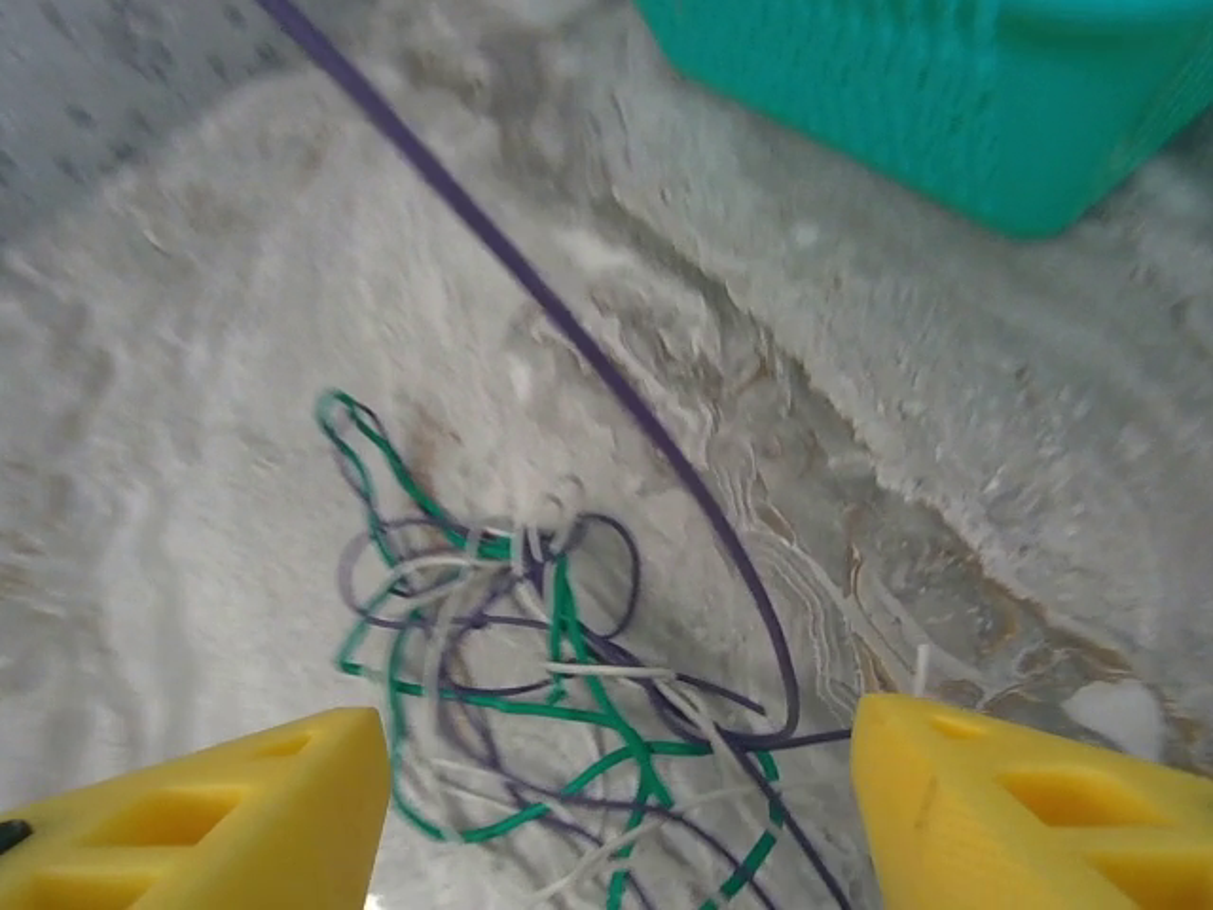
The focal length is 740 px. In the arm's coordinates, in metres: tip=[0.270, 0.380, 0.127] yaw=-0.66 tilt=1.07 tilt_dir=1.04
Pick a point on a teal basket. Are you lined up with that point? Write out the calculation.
Teal basket: pixel (1013, 109)
Going straight down, the gripper lands at: (726, 844)
Offset right in the picture ≈ 0.099 m
Offset up in the picture ≈ 0.154 m
Picture right, in the arm's axes = (cos(yaw), sin(yaw)) = (cos(-0.66), sin(-0.66)) = (0.790, -0.613)
Picture up, in the arm's axes = (-sin(yaw), cos(yaw)) = (0.613, 0.790)
Move = offset right × picture right + offset up × picture up = 0.099 × (0.790, -0.613) + 0.154 × (0.613, 0.790) = (0.173, 0.061) m
New position = tip + move = (0.270, 0.380) + (0.173, 0.061) = (0.443, 0.441) m
Length of the move = √(0.173² + 0.061²) = 0.183 m
Lined up (within 0.02 m)? 0.183 ≥ 0.02, so no
